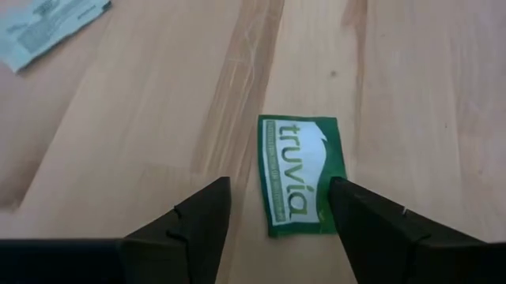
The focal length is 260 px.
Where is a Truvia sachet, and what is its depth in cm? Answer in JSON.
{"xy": [301, 177], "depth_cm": 10.3}
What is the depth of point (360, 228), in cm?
8.0
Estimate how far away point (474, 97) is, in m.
0.12
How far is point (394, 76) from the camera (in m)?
0.12
